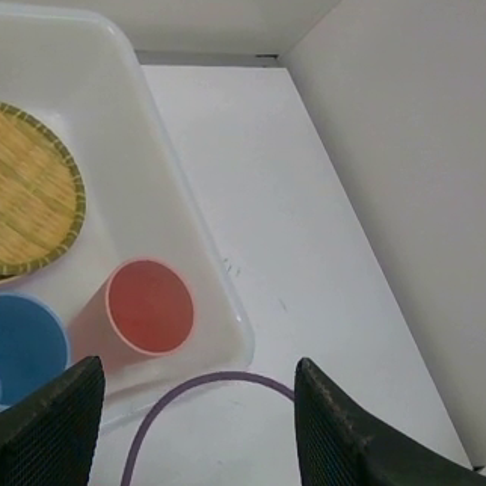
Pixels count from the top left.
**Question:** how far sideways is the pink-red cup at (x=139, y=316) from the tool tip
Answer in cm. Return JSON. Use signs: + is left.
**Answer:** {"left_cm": 6.7}

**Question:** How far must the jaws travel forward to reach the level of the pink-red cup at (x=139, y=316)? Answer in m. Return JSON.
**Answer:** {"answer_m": 0.244}

